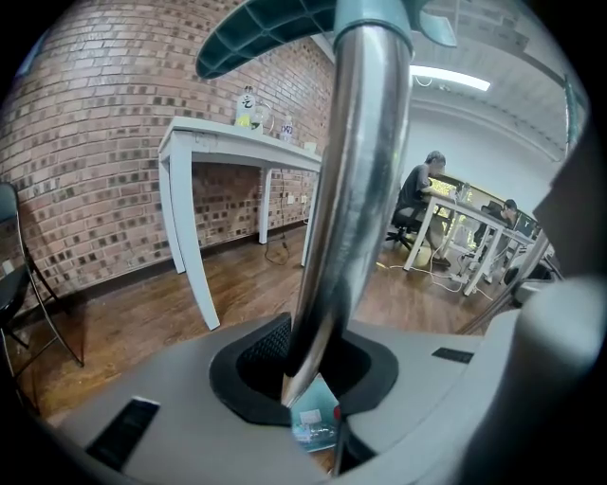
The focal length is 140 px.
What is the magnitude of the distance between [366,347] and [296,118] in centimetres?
169.5

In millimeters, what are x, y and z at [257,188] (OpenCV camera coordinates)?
(-359, -424, 1166)

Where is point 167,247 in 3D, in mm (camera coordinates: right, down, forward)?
(-851, 62, 728)

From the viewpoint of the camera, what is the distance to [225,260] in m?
1.00

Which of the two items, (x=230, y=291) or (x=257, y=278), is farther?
(x=257, y=278)

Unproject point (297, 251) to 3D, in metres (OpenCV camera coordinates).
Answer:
(-0.020, 0.121, 1.299)

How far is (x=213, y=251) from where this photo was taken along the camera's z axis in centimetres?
102.0

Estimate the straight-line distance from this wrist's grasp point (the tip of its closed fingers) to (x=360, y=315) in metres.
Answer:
0.79

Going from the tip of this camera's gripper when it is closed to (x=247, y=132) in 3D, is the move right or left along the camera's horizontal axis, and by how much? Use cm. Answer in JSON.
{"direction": "left", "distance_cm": 16.1}

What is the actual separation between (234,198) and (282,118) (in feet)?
2.79

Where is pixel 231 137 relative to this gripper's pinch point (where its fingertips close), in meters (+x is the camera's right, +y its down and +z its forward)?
(-0.204, -0.345, 0.232)

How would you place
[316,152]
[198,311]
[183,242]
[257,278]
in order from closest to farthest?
1. [183,242]
2. [198,311]
3. [257,278]
4. [316,152]

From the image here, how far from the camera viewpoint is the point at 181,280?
28.60 inches

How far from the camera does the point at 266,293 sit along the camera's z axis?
791mm

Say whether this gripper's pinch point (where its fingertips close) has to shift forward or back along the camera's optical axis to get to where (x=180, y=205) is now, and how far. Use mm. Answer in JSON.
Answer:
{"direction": "forward", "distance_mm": 198}

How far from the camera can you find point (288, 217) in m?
1.65

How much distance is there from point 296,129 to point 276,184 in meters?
0.62

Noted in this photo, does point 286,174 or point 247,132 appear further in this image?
point 286,174

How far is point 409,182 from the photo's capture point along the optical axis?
1.41 m

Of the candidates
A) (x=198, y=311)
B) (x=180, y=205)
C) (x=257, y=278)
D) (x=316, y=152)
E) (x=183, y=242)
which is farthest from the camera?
(x=316, y=152)

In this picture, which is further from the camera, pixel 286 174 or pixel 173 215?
pixel 286 174

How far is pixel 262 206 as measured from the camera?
119.7 centimetres

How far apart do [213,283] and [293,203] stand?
1.19m

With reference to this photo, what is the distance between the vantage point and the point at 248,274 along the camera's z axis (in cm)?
91.3

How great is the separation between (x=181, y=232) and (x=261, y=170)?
96.8cm

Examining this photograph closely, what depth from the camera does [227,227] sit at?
3.477 feet

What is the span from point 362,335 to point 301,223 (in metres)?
1.84
